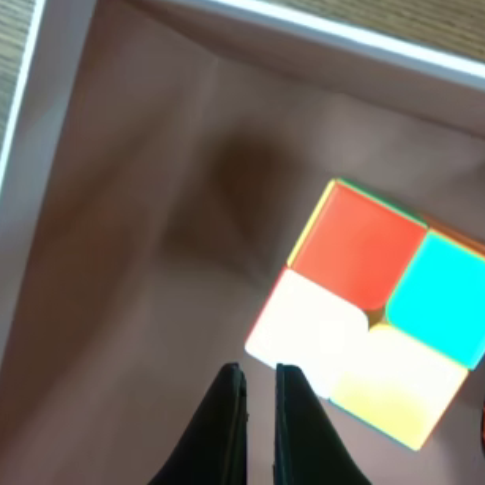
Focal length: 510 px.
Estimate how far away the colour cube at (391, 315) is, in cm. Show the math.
Real span ≈ 5.0 cm
Edge pixels: (290, 256), (476, 364)
Span in pixels = √((476 − 290)² + (364 − 256)²) = 215 px
Distance from the camera = focal length × real span / span in pixels = 510 × 5.0 / 215 = 11.9 cm
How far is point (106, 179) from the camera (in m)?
0.133
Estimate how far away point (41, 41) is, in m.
0.092
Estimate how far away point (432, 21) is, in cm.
16.4
